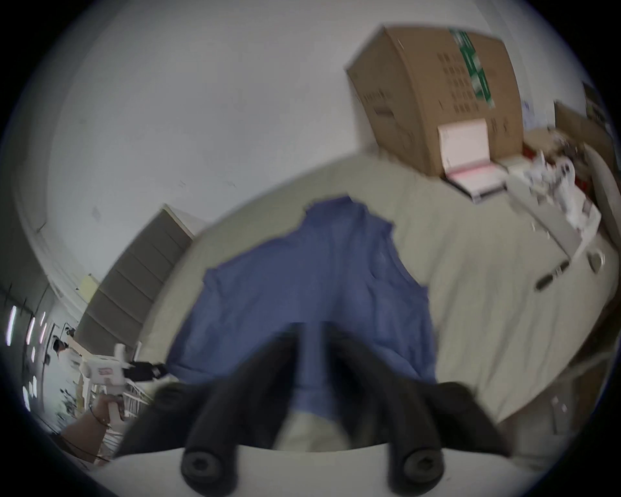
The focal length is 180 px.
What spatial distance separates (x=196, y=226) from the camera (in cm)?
129.0

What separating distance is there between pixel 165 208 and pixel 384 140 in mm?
1591

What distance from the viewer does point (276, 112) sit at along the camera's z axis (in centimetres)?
82.1

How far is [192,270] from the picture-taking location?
2.670ft

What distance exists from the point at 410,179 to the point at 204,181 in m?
1.201

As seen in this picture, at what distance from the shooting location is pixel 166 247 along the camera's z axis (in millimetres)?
1045

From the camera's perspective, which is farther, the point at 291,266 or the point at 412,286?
the point at 291,266

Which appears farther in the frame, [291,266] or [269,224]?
[269,224]

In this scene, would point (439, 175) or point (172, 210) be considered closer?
point (439, 175)

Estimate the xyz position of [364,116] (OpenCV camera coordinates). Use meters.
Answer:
(0.307, -0.745, 0.835)

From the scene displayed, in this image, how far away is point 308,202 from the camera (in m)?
0.697

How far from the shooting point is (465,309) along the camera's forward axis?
20.4 cm

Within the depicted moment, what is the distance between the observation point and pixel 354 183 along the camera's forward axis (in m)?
0.643

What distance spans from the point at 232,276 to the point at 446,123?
2.670 ft

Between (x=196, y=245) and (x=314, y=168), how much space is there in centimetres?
93.9

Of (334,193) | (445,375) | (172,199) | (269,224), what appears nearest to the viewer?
(445,375)

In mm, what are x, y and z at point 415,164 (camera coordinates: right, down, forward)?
(374, -299, 539)

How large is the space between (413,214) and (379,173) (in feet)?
0.966

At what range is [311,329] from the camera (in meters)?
0.307

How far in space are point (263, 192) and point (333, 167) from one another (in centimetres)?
49.8

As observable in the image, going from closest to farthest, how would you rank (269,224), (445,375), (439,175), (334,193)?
1. (445,375)
2. (439,175)
3. (334,193)
4. (269,224)

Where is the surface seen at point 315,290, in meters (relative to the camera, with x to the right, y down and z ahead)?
(0.011, 0.087, 0.376)

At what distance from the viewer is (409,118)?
0.417 metres
